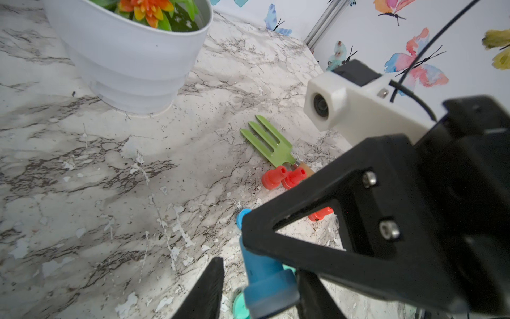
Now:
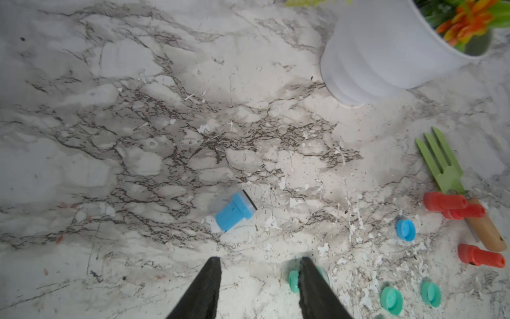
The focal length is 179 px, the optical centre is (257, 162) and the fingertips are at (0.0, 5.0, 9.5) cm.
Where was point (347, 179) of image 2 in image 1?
[156, 196]
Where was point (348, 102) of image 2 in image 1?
[142, 111]
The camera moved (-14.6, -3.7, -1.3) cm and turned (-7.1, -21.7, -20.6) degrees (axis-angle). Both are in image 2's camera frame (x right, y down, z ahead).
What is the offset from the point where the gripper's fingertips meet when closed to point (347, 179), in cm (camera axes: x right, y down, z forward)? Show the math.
In image 1: (156, 196)
Lens distortion: small
With the camera's turn undone = (156, 196) rotated by (7.1, 21.7, 20.6) degrees = (231, 149)
Shift in x = 231 − 347 = -116 px
Pixels from centre = 231 − 257 = -26 px
Depth = (focal length × move right − pixels from centre × move ahead) / shift = (179 × (-14.6) − (-26) × (-1.3)) / (-116) = (-2613.4 − 33.8) / (-116) = -2647.2 / (-116) = 22.8 cm
Right of the camera ≈ 11.5 cm
Down from the camera ≈ 2.0 cm
From the fingertips = (right, down, depth) − fingertips = (11.5, 2.0, 22.8) − (0.0, 5.0, 9.5) = (11.5, -3.0, 13.3) cm
Would closing now pinch that exact spot? no
